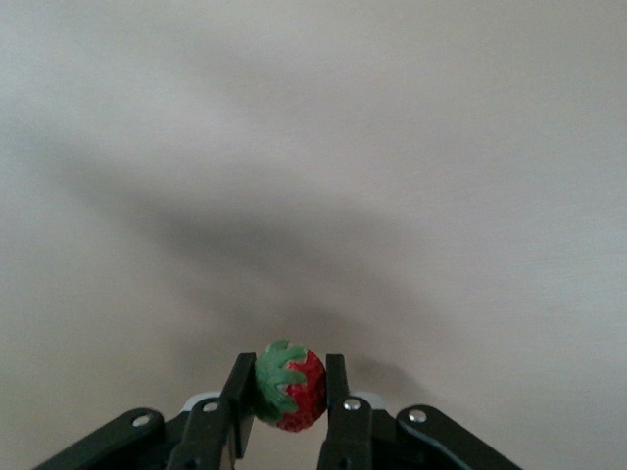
The strawberry has a depth from the camera of 13.4 cm.
Edge to edge, the strawberry spans 2.5 cm.
